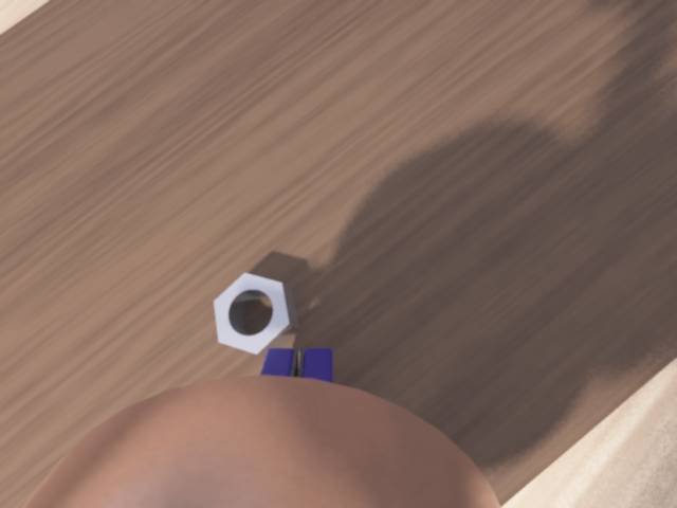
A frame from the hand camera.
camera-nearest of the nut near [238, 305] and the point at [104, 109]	nut near [238, 305]
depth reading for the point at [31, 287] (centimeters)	18.7
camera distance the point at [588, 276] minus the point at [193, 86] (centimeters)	-6.0
